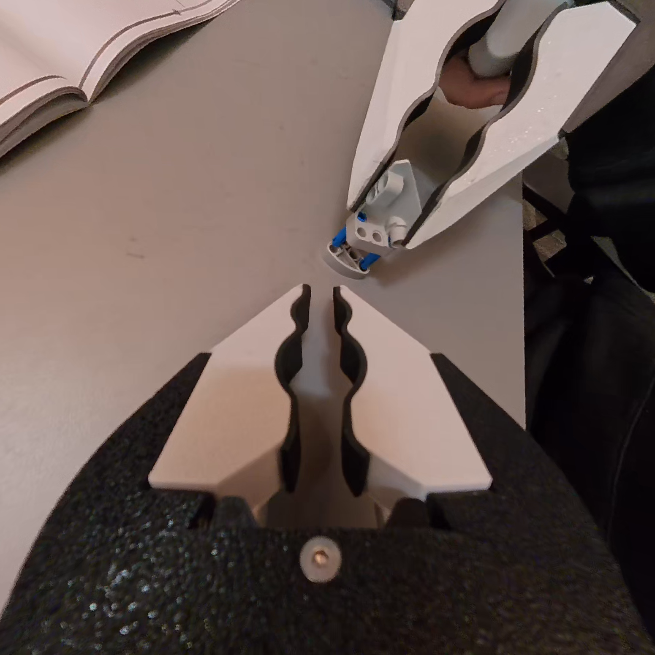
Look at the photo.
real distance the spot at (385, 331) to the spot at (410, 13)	0.111 m
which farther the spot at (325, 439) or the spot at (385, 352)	the spot at (325, 439)
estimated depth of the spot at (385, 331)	0.107 m
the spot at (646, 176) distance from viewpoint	0.225 m
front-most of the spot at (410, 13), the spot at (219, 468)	the spot at (219, 468)
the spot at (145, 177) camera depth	0.142 m
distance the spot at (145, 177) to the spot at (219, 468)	0.131 m
